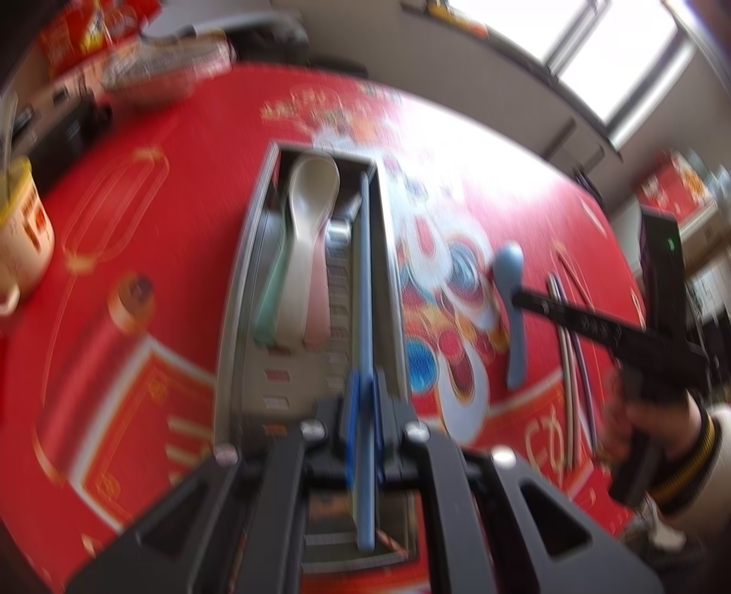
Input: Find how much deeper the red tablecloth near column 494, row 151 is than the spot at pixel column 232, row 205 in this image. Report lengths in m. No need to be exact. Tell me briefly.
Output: Approximately 0.22 m.
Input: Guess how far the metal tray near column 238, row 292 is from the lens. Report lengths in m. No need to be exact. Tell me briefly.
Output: About 0.13 m.
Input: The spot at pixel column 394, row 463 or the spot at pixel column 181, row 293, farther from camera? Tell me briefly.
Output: The spot at pixel column 181, row 293.
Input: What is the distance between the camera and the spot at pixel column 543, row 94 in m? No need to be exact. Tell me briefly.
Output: Roughly 0.85 m.
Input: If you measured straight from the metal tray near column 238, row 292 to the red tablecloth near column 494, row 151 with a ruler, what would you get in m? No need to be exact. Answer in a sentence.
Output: The distance is about 0.50 m.
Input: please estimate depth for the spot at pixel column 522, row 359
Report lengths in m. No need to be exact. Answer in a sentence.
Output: The spot at pixel column 522, row 359 sits about 0.21 m away.
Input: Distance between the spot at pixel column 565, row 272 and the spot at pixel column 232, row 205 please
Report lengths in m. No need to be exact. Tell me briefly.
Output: Close to 0.41 m.
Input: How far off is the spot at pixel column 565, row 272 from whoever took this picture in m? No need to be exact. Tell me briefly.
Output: Around 0.32 m.
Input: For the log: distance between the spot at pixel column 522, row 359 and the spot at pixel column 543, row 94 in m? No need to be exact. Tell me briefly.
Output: 1.43 m
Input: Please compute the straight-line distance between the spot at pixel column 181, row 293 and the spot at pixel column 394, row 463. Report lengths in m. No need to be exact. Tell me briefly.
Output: Estimated: 0.17 m.
